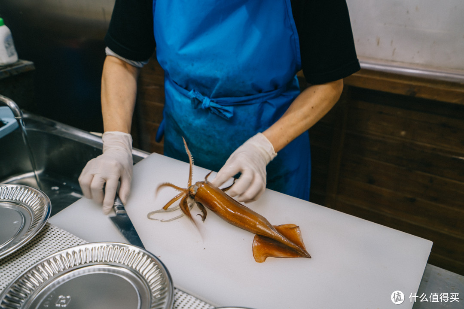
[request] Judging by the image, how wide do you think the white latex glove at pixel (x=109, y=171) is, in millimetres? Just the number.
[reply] 111
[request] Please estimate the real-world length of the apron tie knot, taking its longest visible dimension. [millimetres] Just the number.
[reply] 130
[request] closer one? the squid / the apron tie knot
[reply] squid
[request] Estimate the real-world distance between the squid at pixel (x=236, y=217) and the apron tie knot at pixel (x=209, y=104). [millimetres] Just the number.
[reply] 353
